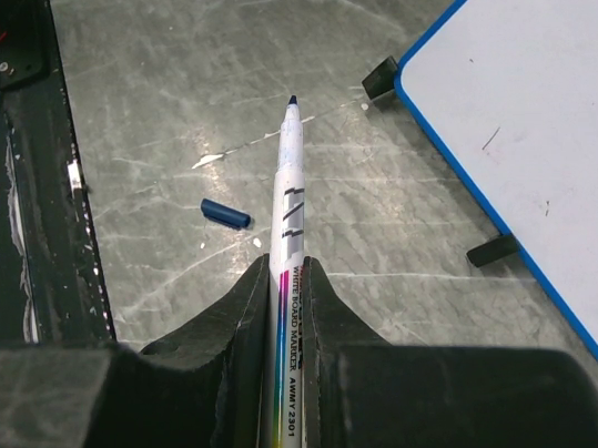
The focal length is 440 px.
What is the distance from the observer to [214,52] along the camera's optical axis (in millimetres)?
401

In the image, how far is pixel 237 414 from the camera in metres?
0.077

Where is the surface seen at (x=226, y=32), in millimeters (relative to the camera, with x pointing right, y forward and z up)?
(-68, 404, 179)

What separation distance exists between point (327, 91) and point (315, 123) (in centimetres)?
3.1

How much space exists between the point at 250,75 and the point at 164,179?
0.390 feet

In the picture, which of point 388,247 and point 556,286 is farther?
point 388,247

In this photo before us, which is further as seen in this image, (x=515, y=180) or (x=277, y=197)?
(x=515, y=180)

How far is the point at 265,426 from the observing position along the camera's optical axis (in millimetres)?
108

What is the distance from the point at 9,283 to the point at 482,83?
1.344 ft

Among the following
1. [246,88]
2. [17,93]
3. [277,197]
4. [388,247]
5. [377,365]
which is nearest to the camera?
[377,365]

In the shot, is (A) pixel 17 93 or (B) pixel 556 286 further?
(A) pixel 17 93

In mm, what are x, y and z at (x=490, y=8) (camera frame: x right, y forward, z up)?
(123, 273, 138)

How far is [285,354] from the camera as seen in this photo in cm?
11.3

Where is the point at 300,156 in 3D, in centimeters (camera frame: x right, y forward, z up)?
(0.0, 14.5, 2.2)

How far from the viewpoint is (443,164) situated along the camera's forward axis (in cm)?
33.6

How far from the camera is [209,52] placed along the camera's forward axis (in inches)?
15.83

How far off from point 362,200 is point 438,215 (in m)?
0.059

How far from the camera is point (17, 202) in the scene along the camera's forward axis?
396mm

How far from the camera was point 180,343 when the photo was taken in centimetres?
8.1

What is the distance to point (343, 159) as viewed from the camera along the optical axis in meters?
0.352

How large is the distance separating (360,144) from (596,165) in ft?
0.537

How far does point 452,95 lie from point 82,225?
320 mm

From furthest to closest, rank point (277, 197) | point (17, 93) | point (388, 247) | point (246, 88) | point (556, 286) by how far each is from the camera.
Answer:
point (17, 93), point (246, 88), point (388, 247), point (556, 286), point (277, 197)
